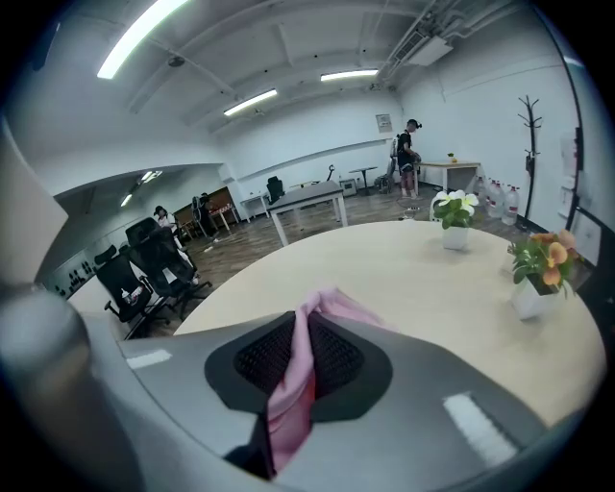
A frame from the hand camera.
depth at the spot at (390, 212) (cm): 233.6
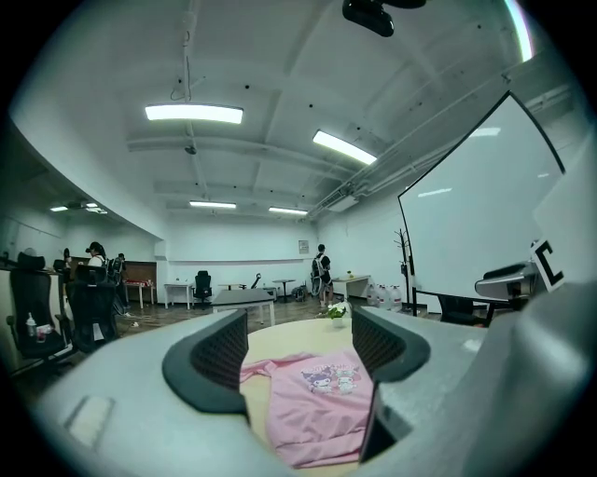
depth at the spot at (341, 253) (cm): 462.5
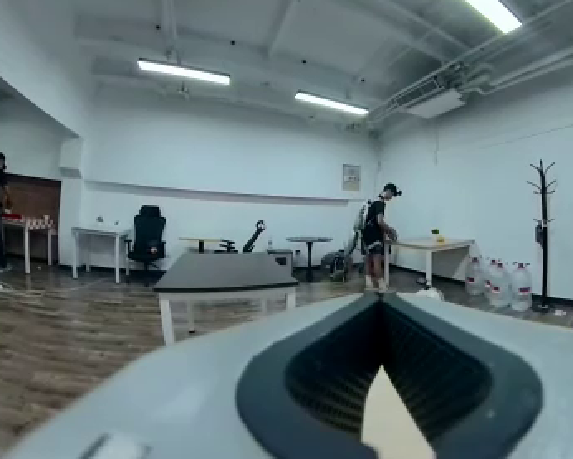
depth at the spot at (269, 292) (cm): 152.7
